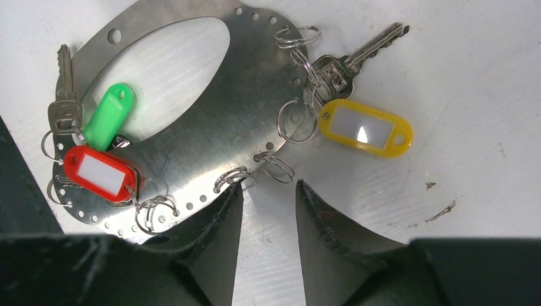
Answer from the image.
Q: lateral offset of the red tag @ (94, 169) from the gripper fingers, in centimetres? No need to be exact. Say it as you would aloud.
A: Left ten centimetres
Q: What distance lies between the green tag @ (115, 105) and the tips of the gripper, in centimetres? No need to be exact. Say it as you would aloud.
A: Ten centimetres
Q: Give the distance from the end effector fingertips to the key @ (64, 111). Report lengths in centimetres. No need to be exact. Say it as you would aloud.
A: Thirteen centimetres
